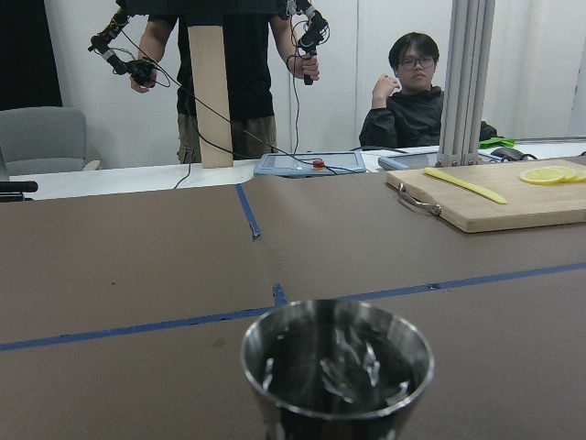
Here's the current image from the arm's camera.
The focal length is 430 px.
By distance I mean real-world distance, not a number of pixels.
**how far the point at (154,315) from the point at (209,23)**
104.0 centimetres.

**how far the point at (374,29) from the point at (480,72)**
207.6 centimetres.

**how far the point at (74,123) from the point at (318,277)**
209.5 centimetres.

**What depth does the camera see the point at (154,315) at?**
34.4 centimetres.

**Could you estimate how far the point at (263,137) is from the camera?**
170.8 centimetres.

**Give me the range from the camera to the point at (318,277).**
39.7 centimetres.

